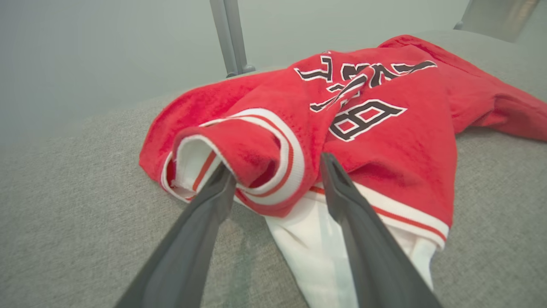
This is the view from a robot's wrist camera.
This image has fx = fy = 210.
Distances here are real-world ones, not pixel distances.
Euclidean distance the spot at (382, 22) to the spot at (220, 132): 868 millimeters
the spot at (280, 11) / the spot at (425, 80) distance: 517 millimeters
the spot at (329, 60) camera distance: 206 millimeters
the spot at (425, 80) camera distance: 183 millimeters
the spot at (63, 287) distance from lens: 118 millimeters
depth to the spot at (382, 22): 726 millimeters
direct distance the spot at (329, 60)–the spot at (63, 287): 264 millimeters
